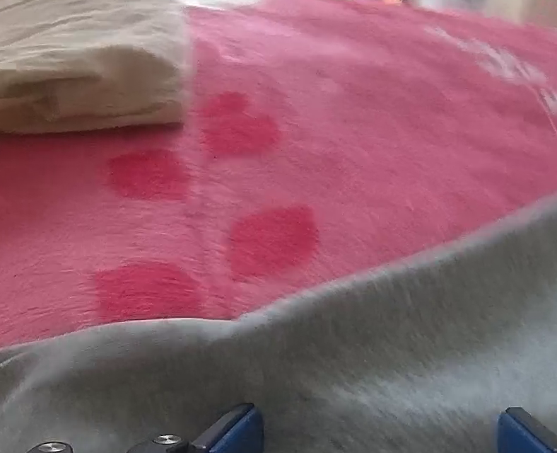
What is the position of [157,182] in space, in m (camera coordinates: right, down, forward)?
(-0.062, -0.023, 0.268)

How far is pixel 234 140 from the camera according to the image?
1.001 feet

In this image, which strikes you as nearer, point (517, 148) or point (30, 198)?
point (30, 198)

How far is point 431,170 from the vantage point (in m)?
0.305

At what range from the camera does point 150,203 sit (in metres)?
0.255

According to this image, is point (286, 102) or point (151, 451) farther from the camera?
point (286, 102)

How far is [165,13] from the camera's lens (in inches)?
14.60

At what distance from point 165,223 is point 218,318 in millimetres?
63

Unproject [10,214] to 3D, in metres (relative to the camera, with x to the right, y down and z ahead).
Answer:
(-0.134, -0.010, 0.239)

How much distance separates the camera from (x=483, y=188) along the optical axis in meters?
0.296

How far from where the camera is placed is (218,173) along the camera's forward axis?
28.0 centimetres

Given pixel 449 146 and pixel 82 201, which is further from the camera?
pixel 449 146

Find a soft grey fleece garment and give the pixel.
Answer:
(520,335)

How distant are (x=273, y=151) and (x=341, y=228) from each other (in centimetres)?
7.3

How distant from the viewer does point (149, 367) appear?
139 millimetres

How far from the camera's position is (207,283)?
217 millimetres

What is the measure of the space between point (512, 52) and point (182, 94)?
362 mm

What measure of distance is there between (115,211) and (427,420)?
0.174 meters
